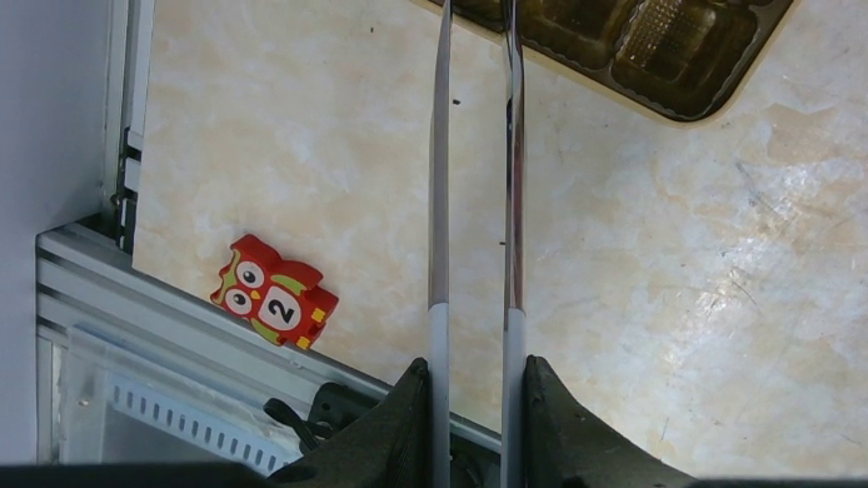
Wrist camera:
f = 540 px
> Which border of the frame, right or left, lies furthest from the red owl block at (274, 300)?
right
> In a top-bottom mirrored copy of this photo, which side shows the red owl block at (274, 300), right or left?
left
> Cropping away the half of the image with the part of the gold tray at (643, 39), which half would be kept, left or right?
left
> If the image were rotated 180 degrees, which side would the gold tray at (643, 39) be on, right or left?
left
